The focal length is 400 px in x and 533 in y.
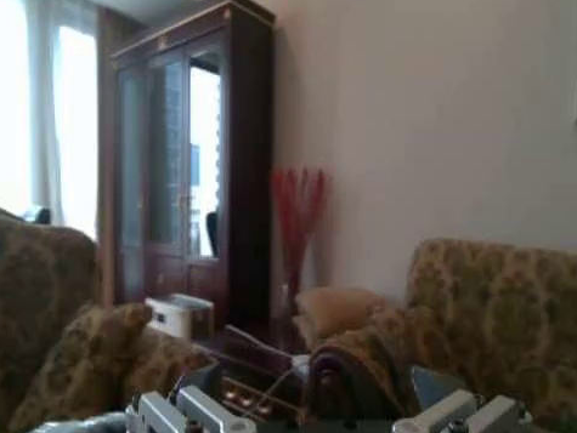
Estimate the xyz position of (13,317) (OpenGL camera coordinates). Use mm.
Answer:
(-993, -274, -1413)

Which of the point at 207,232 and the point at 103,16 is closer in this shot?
the point at 207,232

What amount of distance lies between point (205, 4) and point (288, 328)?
5.492 feet

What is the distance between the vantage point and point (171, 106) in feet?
10.000

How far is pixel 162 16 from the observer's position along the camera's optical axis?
3.491 metres

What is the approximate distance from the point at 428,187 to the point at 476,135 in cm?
30.7

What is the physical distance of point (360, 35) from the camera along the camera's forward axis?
2.445 metres

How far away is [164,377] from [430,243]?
1276 millimetres

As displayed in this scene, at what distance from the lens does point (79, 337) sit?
1346 mm

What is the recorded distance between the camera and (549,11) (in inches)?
71.34

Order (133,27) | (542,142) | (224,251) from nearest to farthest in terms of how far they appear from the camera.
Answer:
(542,142) → (224,251) → (133,27)

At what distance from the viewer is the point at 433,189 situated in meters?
2.124

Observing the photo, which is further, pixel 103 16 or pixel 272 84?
pixel 103 16

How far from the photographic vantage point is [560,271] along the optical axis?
151.1 centimetres

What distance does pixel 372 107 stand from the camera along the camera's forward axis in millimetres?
2380

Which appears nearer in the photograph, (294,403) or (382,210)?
(294,403)

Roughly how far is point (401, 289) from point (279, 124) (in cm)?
123.9

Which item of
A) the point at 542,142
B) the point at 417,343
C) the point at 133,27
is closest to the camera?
the point at 417,343

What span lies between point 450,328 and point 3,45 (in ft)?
11.606

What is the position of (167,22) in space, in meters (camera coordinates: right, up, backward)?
(-0.894, 1.072, -2.972)

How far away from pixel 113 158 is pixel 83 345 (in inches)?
99.94

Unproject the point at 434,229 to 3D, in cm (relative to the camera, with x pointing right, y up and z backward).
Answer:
(78.3, -5.4, -210.9)

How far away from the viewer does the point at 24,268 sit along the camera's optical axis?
1.474 meters
